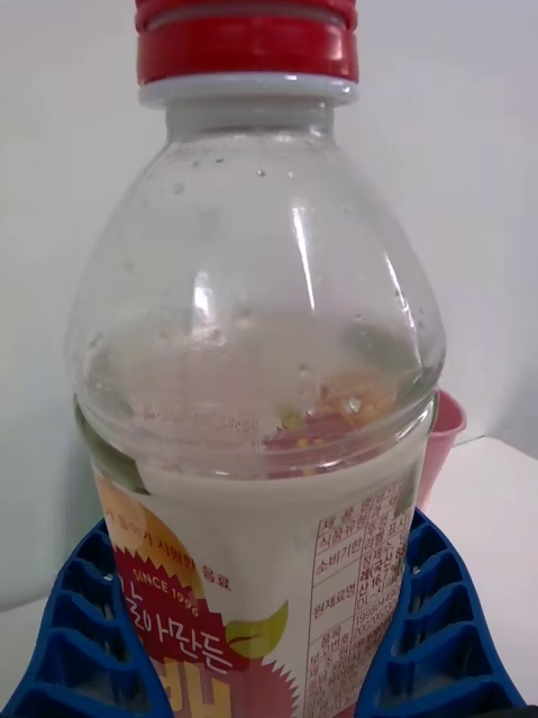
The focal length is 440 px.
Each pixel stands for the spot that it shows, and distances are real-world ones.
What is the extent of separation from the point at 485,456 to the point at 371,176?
2.061 ft

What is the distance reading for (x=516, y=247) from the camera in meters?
0.647

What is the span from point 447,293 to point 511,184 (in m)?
0.160

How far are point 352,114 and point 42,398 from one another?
33.9 centimetres

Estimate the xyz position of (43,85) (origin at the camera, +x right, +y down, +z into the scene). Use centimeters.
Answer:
(-12.6, -15.2, 24.4)

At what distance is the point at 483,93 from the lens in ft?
1.524

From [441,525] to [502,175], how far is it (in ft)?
1.523

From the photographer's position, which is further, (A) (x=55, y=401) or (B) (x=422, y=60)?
(B) (x=422, y=60)

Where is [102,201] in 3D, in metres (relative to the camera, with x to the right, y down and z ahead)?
(-0.108, -0.103, 0.287)

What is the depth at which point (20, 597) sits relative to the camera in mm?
374

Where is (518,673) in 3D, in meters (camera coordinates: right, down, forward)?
(0.236, 0.297, 0.413)

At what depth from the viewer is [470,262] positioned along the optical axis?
0.588 m

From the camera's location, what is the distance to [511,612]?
483mm

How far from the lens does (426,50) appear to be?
0.393 m

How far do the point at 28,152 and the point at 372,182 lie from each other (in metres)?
0.295

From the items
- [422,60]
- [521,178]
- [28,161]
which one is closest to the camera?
[28,161]

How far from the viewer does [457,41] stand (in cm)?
41.1

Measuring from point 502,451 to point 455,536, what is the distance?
36.3cm

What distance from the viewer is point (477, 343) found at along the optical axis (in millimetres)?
702

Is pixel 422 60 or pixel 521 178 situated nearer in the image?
pixel 422 60

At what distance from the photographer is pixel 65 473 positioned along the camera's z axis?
0.353 meters

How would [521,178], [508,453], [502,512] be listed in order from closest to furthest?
1. [521,178]
2. [502,512]
3. [508,453]

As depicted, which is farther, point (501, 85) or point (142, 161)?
point (501, 85)
